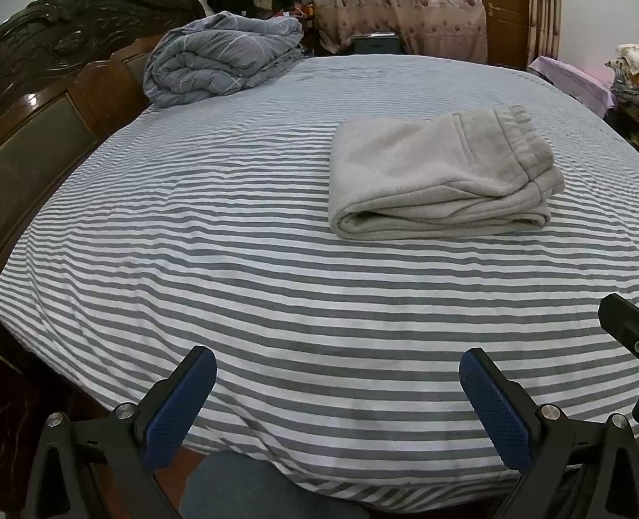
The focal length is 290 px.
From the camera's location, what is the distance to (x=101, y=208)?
45.4 cm

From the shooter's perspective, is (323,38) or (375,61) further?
(323,38)

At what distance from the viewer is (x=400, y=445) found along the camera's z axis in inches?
6.92

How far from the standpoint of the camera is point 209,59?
2.554 feet

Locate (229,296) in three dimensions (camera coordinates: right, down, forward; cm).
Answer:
(-8.9, 3.6, 27.7)

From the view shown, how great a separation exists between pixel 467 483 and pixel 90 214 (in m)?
0.703

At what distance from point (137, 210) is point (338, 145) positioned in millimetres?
346

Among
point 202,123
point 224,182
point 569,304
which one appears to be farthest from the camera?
point 202,123

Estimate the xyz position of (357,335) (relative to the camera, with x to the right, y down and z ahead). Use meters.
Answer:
(0.031, 0.063, 0.235)

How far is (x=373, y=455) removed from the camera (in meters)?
0.175

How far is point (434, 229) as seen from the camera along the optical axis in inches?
11.56

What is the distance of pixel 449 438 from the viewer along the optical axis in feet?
0.561

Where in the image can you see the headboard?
[28,100]

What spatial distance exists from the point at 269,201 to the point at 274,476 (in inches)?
12.28

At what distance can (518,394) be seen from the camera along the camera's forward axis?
0.069 metres

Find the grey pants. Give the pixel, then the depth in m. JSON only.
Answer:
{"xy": [440, 175], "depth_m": 0.291}

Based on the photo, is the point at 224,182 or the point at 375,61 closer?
the point at 224,182

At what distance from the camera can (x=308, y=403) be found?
205 mm

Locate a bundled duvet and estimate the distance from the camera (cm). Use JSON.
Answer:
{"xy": [222, 57], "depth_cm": 76.3}

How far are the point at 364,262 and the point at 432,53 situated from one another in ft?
11.354

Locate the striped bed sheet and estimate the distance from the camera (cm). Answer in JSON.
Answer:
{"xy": [250, 284], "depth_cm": 28.3}
